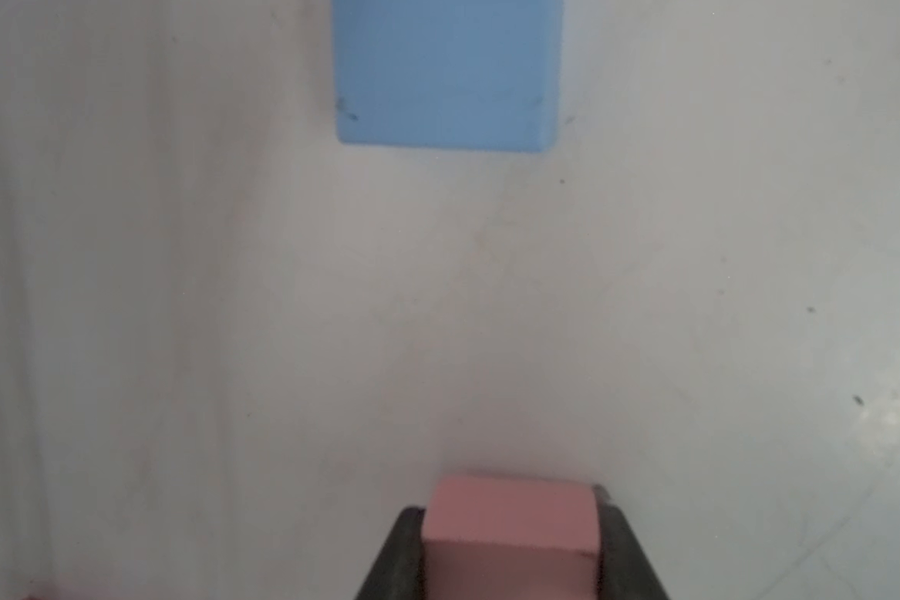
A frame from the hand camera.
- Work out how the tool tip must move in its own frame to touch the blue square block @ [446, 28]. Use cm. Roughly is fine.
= 1 left, 8 up and 1 forward
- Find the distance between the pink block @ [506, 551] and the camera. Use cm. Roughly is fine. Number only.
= 8
